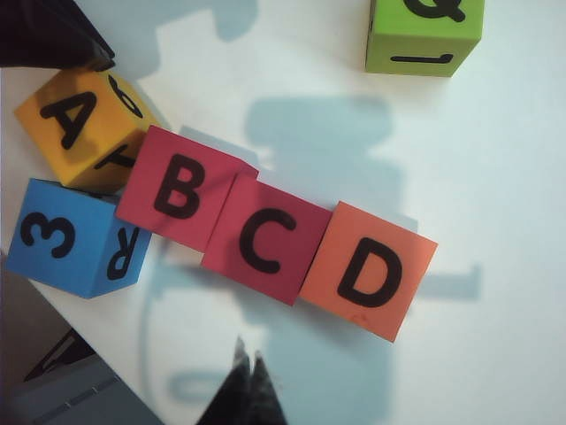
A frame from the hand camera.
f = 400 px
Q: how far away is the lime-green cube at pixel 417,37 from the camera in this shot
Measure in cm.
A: Approx. 19.1 cm
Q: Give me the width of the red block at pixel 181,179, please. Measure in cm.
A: Approx. 4.9 cm
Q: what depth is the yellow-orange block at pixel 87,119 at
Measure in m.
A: Approx. 0.206 m
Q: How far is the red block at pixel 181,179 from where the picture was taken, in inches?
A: Approx. 7.9 in
